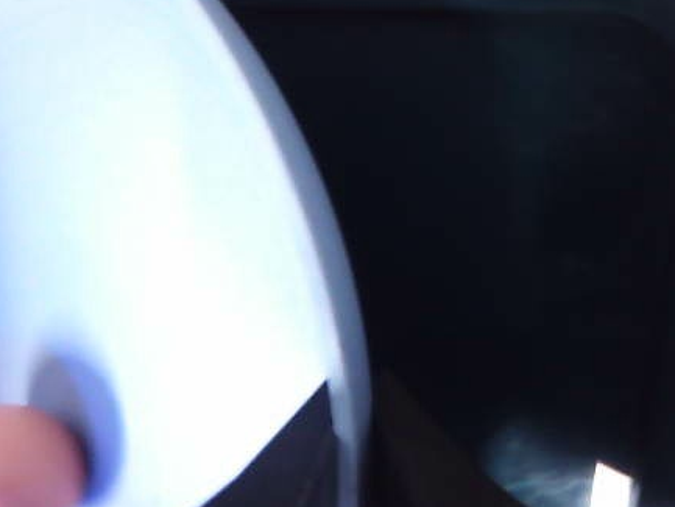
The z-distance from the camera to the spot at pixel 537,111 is 10.6 cm.
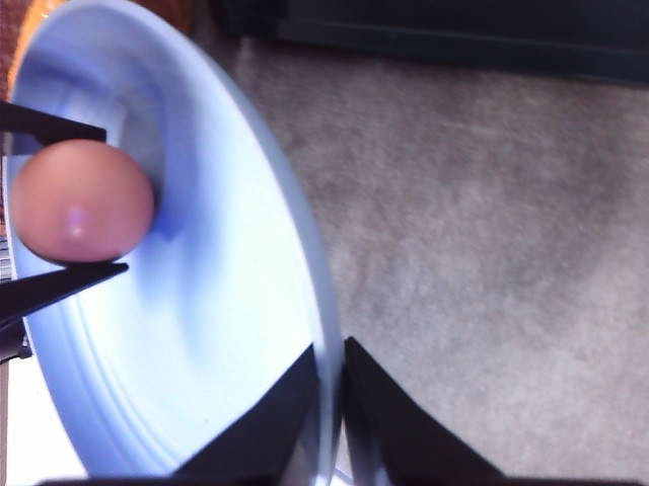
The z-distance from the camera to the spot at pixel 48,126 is 16.0 cm.
